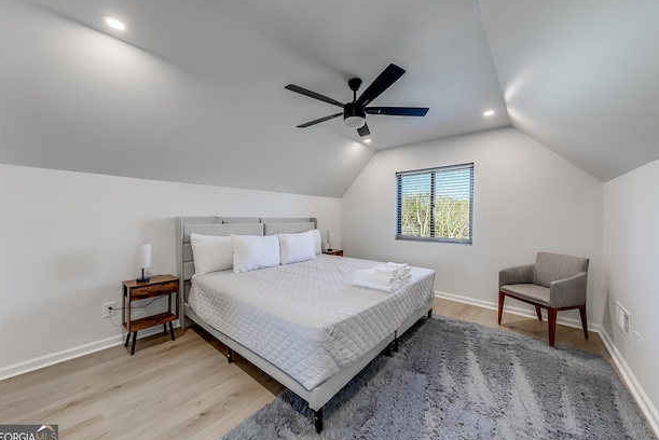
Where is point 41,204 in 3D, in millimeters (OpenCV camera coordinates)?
(-2529, -138, 2312)

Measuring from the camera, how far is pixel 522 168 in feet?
10.9

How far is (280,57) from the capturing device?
2001 mm

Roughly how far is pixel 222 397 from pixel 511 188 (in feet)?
13.0

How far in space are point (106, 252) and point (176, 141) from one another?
1322 mm

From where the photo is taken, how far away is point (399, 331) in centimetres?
247

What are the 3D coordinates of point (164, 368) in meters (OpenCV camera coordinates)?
(-1.44, 1.30, 2.30)

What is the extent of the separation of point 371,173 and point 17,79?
421 cm

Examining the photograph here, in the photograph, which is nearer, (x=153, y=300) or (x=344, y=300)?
(x=344, y=300)

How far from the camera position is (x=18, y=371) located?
2.21m

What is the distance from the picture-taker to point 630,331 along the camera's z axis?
206 cm

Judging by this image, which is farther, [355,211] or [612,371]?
[355,211]

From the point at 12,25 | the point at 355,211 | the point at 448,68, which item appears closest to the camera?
the point at 12,25

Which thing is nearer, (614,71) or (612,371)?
(614,71)

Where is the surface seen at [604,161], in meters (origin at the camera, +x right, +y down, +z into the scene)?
(2.54, -0.54, 2.31)

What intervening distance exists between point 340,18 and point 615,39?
1.36 m

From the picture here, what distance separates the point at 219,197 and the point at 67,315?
1870mm

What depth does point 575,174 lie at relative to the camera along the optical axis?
2983 millimetres

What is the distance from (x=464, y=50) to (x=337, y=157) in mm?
2508

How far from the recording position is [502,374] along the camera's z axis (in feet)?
7.00

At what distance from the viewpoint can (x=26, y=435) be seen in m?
1.64

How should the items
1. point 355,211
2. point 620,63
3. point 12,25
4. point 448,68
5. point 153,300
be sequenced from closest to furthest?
point 620,63, point 12,25, point 448,68, point 153,300, point 355,211

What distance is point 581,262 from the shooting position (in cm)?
275
